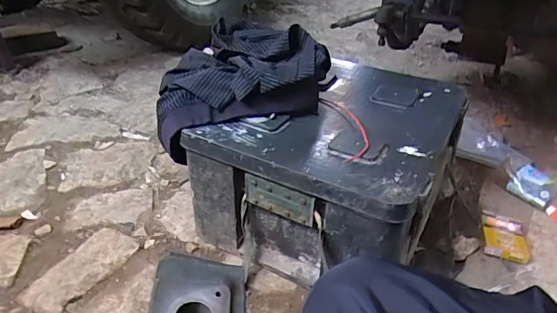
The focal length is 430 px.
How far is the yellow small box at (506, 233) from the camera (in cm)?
75.0
